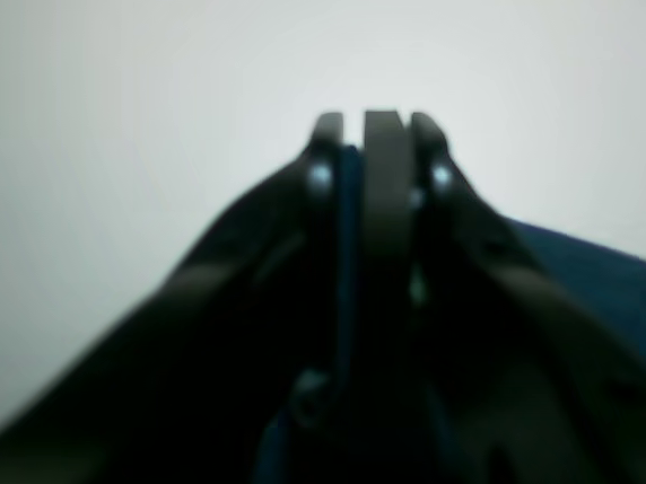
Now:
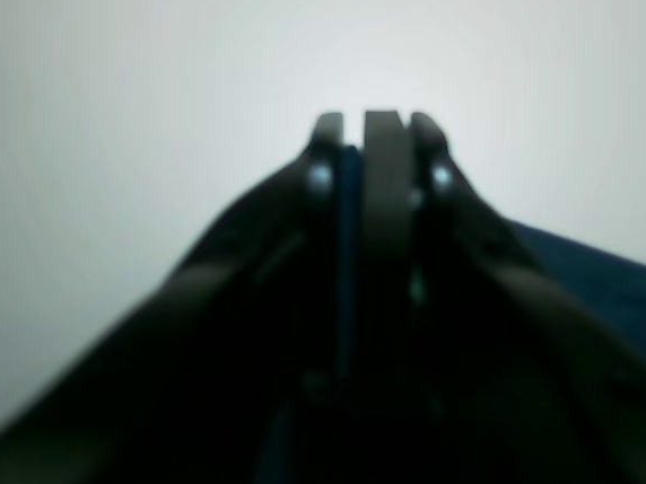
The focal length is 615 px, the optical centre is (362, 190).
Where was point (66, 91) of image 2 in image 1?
[52, 205]
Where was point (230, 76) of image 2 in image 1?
[217, 191]
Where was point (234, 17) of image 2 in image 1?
[222, 128]
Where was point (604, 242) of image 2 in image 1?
hidden
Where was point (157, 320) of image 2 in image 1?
on the gripper
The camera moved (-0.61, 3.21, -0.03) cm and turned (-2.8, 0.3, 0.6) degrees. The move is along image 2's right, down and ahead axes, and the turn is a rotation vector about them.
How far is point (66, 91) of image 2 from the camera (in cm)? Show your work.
In image 1: (52, 205)
Lens distortion: small
Corrected for the turn = (52, 205) rotated by (2.8, -0.3, -0.6) degrees = (48, 178)
Shift in y = 178 − 91 = 87 px
Pixels from centre = 178 − 190 = -12 px
Depth = (focal length × move down − pixels from centre × move ahead) ÷ shift = (615 × 3.21 − (-12) × (-0.03)) ÷ 87 = (1974.15 − 0.36) ÷ 87 = 1973.79 ÷ 87 = 22.7 cm
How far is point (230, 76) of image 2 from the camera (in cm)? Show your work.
In image 1: (217, 191)
Lens distortion: small
Corrected for the turn = (217, 191) rotated by (2.8, -0.3, -0.6) degrees = (213, 162)
Shift in y = 162 − 76 = 86 px
Pixels from centre = 162 − 190 = -28 px
Depth = (focal length × move down − pixels from centre × move ahead) ÷ shift = (615 × 3.21 − (-28) × (-0.03)) ÷ 86 = (1974.15 − 0.84) ÷ 86 = 1973.31 ÷ 86 = 22.9 cm
